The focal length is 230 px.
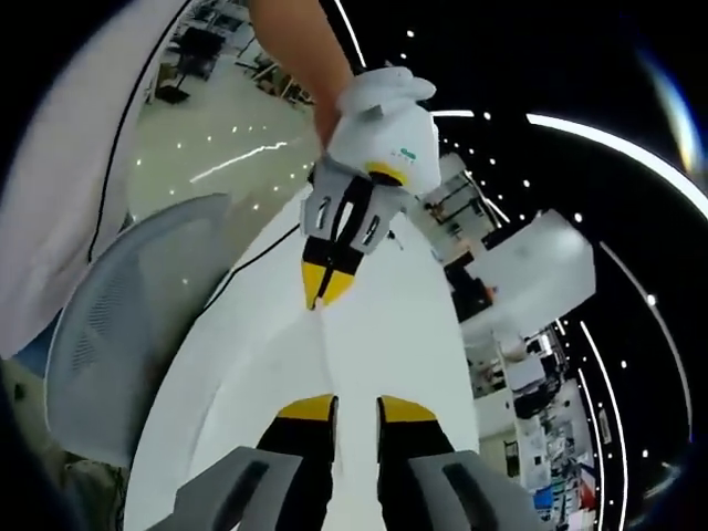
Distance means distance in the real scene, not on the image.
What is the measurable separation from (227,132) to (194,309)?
10.200ft

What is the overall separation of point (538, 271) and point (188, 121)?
4725mm

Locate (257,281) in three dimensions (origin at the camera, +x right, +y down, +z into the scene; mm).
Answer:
(-209, -3, 468)

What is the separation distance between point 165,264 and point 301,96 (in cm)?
553.2

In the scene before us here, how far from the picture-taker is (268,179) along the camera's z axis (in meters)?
2.459

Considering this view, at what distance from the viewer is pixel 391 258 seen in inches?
42.68

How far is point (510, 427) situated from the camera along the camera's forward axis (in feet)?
5.174

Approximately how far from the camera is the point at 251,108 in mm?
2990

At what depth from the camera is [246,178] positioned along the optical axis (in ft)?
7.167

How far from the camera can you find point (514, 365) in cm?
200.0

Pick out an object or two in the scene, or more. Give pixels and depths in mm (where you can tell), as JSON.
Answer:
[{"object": "bag", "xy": [299, 363], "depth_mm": 443}, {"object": "chair", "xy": [122, 321]}]

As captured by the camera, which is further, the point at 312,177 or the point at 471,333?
the point at 471,333

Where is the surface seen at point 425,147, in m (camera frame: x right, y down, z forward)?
(0.043, -0.082, 0.120)

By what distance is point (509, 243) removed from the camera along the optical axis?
9.623 ft

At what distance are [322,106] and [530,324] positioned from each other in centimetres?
344.5

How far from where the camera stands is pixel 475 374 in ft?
8.484

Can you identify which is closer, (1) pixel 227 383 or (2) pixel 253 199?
(1) pixel 227 383

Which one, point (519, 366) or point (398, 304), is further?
point (519, 366)
